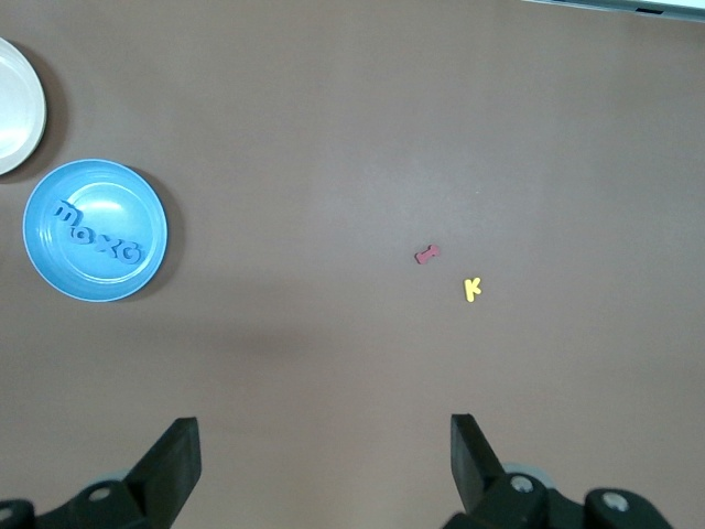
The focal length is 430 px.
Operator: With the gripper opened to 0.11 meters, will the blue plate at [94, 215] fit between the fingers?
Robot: no
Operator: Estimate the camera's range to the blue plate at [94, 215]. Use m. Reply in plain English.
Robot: I'd estimate 0.608 meters.
